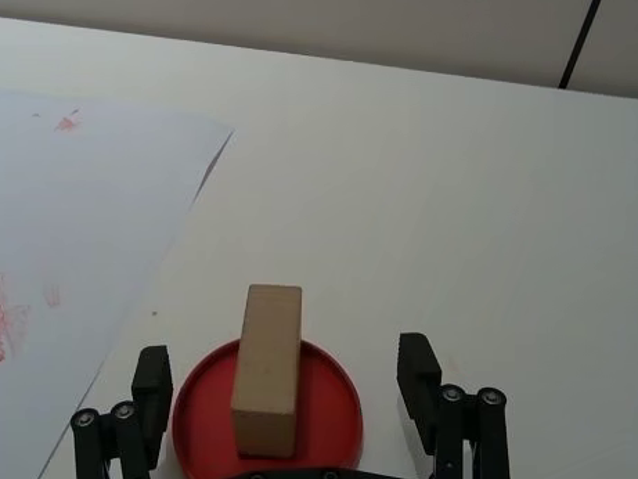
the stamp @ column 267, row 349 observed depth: 6 inches.
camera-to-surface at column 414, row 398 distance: 7 inches.
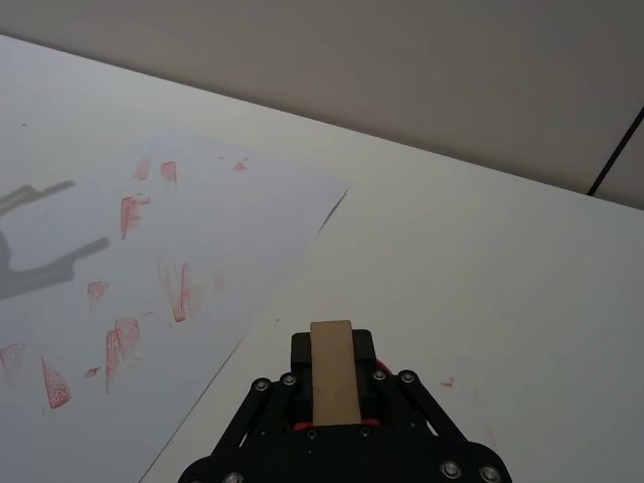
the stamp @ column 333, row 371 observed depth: 6 inches.
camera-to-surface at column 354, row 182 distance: 13 inches.
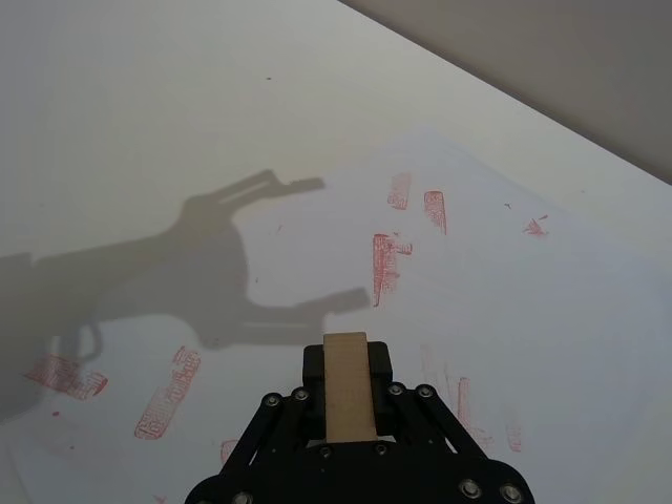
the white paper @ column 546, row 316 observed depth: 8 inches.
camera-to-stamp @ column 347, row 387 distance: 6 inches.
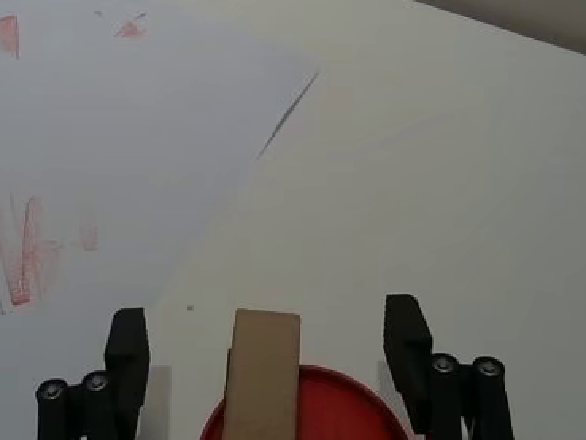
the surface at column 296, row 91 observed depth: 11 inches.
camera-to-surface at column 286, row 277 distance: 9 inches.
